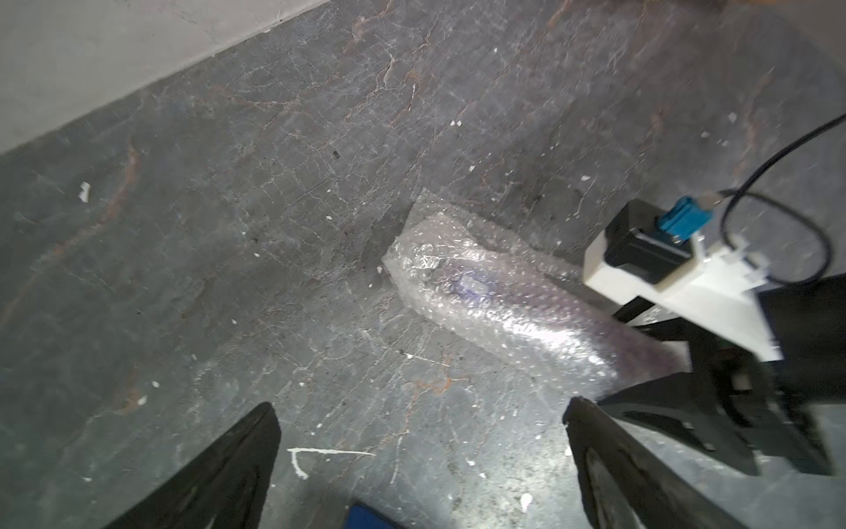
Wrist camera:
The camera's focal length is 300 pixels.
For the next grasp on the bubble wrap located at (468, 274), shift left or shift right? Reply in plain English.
Compared with the jaws, the bubble wrap located at (468, 274) is off to the right.
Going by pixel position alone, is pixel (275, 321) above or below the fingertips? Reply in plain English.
In the picture, pixel (275, 321) is above the fingertips.
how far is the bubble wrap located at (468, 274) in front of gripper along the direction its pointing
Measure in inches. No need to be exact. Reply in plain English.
Depth-wise, along the approach, the bubble wrap located at (468, 274) lies in front of the fingers by 5 in.
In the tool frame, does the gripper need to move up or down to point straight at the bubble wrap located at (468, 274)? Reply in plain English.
In the gripper frame, the vertical direction toward the bubble wrap located at (468, 274) is down.
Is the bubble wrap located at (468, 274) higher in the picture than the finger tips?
Yes.
